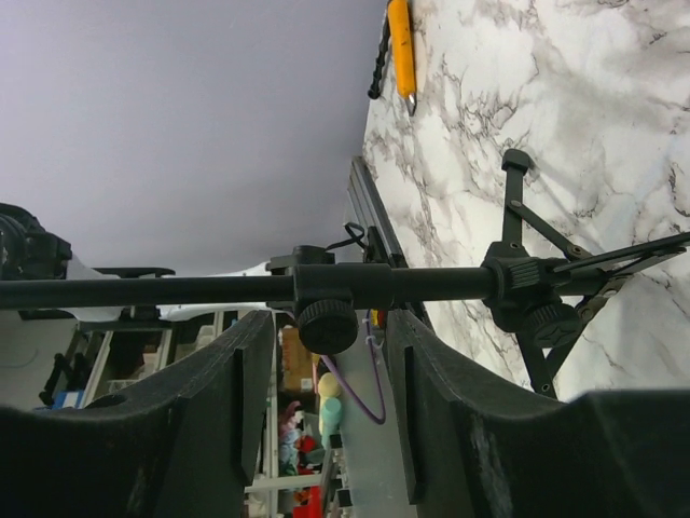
Pick the nearer of the knob at [327, 324] and the spot at pixel [18, 182]. knob at [327, 324]
If I'm looking through this camera, how far away is the spot at pixel [177, 258]? Report lengths in cm. Leave out the unit. 88.2
Next: the spot at pixel [560, 114] or the spot at pixel [210, 379], which is closer to the camera? spot at pixel [210, 379]
Report the depth value at the spot at pixel [295, 40]. Report lengths in cm. Leave out the unit. 63.2
